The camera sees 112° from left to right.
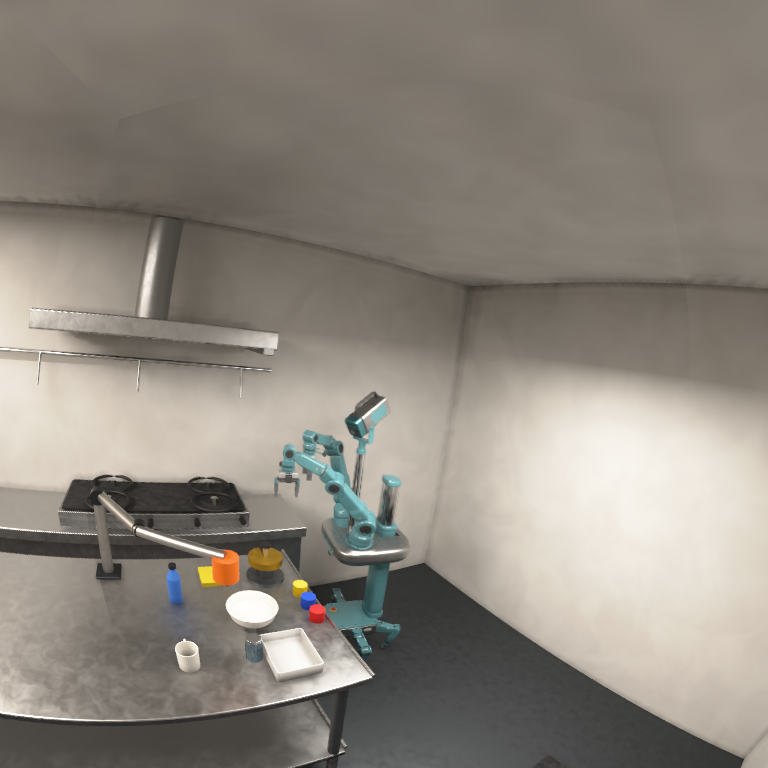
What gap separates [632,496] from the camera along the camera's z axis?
79.10 inches

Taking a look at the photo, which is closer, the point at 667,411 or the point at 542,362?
the point at 667,411

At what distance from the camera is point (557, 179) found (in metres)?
1.114

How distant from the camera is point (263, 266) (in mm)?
2413

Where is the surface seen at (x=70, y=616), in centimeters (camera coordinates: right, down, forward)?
(-125.2, 92.8, 100.6)

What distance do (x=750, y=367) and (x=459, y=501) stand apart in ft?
8.313

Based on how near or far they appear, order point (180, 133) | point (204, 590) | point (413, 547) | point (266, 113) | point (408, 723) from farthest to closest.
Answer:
point (413, 547)
point (408, 723)
point (204, 590)
point (180, 133)
point (266, 113)

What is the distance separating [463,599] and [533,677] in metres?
1.056

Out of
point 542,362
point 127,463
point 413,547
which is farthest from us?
point 413,547

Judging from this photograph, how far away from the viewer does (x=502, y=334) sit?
303.4cm

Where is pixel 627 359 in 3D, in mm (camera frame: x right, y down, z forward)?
(1525, -153, 2122)

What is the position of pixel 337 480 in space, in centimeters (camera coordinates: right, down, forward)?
(-22.9, 47.6, 188.2)

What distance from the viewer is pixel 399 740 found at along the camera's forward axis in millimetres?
1501

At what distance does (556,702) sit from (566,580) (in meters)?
0.885

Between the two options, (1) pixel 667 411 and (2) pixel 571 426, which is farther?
(2) pixel 571 426

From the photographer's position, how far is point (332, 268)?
8.779ft

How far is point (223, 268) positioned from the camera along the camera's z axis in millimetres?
2275

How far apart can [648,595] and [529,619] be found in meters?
1.023

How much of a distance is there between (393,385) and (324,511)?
1.139 meters

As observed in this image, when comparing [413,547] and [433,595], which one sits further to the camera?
[413,547]

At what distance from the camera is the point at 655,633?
1666 mm

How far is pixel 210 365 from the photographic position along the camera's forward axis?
88.36 inches

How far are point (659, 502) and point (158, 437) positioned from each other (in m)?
3.117
